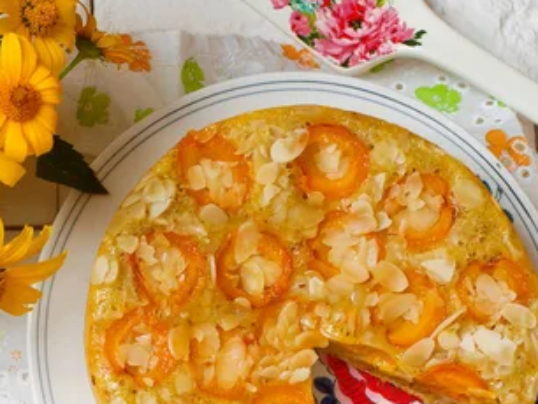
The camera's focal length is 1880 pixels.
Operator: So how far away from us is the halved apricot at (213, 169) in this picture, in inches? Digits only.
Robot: 36.1
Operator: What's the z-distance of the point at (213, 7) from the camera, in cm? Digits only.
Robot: 100.3
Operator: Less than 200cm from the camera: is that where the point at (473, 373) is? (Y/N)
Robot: Y.
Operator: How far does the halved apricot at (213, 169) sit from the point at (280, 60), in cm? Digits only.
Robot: 10.5
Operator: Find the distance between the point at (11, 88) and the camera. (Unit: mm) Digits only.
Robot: 799
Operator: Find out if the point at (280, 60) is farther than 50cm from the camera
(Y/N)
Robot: Y.
